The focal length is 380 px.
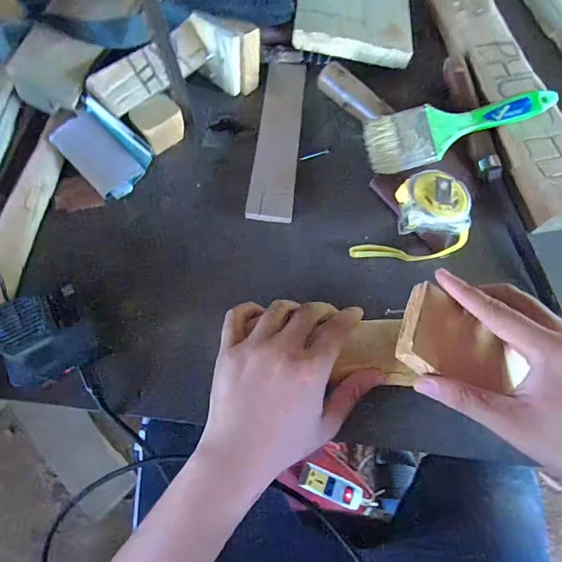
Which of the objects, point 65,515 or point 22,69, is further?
point 22,69

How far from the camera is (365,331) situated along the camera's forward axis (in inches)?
12.53

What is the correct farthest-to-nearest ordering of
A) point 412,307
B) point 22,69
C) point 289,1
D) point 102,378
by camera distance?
point 289,1
point 22,69
point 102,378
point 412,307

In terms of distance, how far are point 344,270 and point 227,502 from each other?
0.229m

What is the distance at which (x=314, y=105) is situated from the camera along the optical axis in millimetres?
456

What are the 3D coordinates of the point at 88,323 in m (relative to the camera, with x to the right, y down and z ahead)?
(-0.170, 0.037, 0.336)

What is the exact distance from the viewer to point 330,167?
43.1cm

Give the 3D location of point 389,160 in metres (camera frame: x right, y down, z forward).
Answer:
(0.118, -0.132, 0.414)

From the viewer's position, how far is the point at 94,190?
39.9 centimetres

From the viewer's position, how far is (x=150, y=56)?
1.307 feet

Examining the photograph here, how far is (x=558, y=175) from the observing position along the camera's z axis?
0.389 metres

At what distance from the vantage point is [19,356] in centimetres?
30.8

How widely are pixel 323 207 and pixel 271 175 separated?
6.7cm

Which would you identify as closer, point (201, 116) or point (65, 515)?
point (65, 515)

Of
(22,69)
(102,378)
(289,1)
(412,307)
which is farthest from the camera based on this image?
(289,1)

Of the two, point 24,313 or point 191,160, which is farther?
point 191,160

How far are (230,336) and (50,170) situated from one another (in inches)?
10.86

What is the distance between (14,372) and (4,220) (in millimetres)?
152

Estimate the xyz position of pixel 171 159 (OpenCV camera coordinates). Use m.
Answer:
(-0.122, -0.135, 0.424)

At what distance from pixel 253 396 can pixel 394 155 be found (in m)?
0.298

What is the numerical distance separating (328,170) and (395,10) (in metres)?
0.247

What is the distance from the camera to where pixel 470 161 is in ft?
1.376

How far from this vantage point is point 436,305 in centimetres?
29.0
